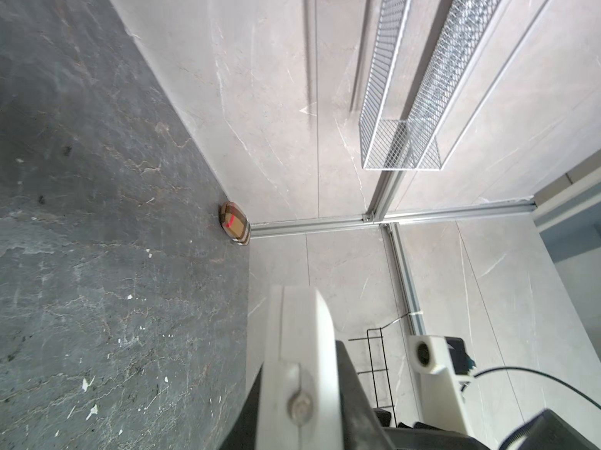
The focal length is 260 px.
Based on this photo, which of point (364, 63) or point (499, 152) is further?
point (499, 152)

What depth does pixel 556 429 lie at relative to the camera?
21.4cm

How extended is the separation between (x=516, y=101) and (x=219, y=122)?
1.815 ft

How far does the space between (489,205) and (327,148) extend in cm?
65.3

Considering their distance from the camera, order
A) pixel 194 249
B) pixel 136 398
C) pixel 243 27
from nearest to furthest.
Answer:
pixel 136 398 → pixel 243 27 → pixel 194 249

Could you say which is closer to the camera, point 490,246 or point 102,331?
point 102,331

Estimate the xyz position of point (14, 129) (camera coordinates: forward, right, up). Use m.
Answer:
(0.176, -0.191, 0.060)

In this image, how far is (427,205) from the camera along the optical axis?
83.3cm

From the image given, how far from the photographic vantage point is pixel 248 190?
67.8cm

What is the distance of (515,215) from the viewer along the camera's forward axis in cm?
85.4

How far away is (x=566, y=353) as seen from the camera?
27.31 inches

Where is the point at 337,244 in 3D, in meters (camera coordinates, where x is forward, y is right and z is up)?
(0.860, 0.125, -0.058)

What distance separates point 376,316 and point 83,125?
2.484 ft

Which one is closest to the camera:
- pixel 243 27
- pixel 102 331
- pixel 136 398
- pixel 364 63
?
pixel 102 331

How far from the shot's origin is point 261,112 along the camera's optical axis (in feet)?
1.496

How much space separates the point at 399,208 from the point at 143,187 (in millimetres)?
730

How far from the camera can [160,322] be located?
0.328 metres

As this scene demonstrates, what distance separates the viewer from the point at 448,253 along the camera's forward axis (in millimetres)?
821

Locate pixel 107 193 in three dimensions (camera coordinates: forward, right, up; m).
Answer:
(0.254, -0.185, 0.029)

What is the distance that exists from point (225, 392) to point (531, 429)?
1.582ft

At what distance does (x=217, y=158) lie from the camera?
55.3 cm

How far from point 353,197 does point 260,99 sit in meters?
0.409

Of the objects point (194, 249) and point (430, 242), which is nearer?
point (194, 249)
